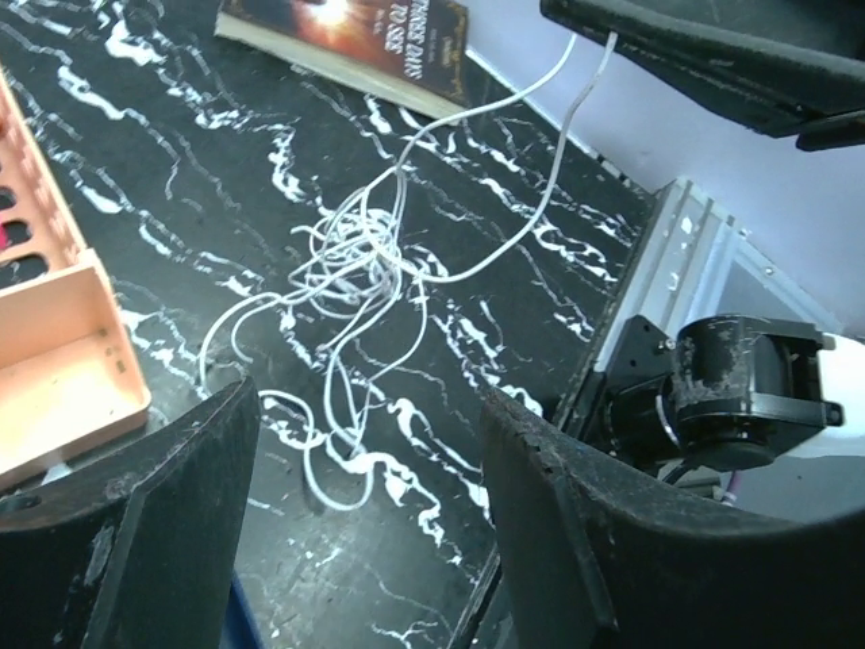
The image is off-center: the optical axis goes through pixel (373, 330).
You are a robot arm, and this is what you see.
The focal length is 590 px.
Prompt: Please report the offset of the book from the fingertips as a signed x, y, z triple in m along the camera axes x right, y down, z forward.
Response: (0.013, -0.256, 0.341)

